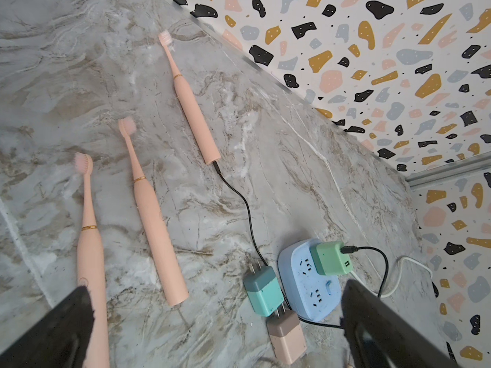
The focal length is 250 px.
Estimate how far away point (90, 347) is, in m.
0.214
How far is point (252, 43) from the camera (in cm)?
53.5
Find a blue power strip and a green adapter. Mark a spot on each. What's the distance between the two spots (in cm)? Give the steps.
Blue power strip: pixel (307, 290), depth ≈ 35.6 cm
Green adapter: pixel (330, 258), depth ≈ 35.7 cm
Difference in the image plane ≈ 5.4 cm
Depth difference = 35.7 − 35.6 = 0.1 cm
Straight-line distance = √(difference in the image plane² + depth difference²) = √(5.4² + 0.1²) = 5.4 cm
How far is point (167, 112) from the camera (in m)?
0.366
